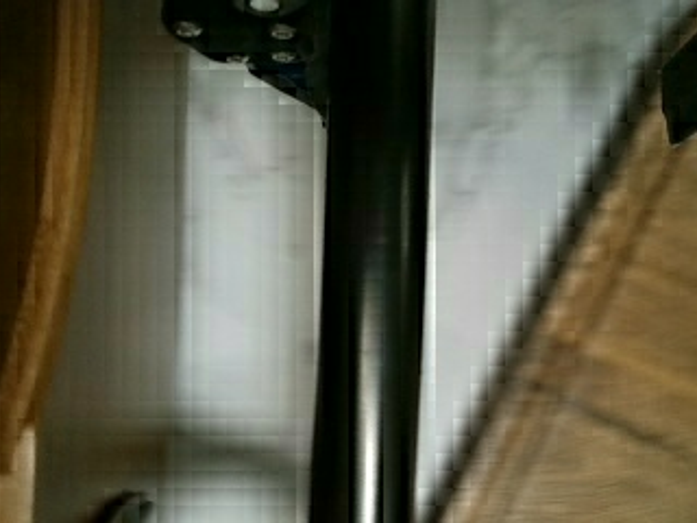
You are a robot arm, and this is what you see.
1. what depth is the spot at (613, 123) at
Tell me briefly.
In camera coordinates, the spot at (613, 123) has a depth of 8.4 in.
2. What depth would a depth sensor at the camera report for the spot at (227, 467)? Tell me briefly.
The estimated depth of the spot at (227, 467) from the camera is 8.3 in.
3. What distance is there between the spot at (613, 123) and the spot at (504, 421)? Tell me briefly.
The Euclidean distance from the spot at (613, 123) to the spot at (504, 421) measures 4.0 in.
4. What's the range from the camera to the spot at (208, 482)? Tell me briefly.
The camera is separated from the spot at (208, 482) by 8.3 in.
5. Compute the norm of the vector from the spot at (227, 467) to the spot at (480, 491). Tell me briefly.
Going straight from the spot at (227, 467) to the spot at (480, 491) covers 3.1 in.
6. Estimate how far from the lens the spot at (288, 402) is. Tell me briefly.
Seen from the camera, the spot at (288, 402) lies at a depth of 8.3 in.
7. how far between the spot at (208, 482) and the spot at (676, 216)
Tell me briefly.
The distance separating the spot at (208, 482) and the spot at (676, 216) is roughly 6.5 in.
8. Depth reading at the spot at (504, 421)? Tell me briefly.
Measured from the camera, the spot at (504, 421) is 7.9 in away.
